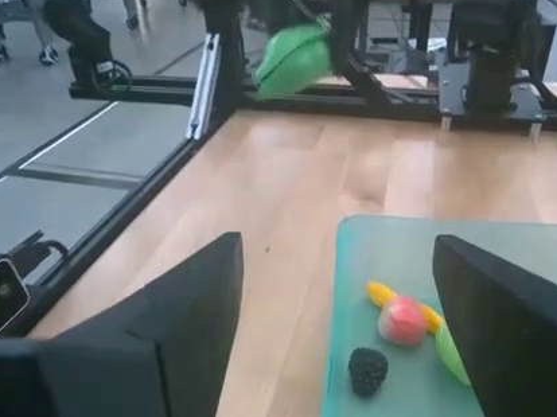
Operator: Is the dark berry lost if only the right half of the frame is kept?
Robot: No
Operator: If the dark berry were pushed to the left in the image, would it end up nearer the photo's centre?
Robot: Yes
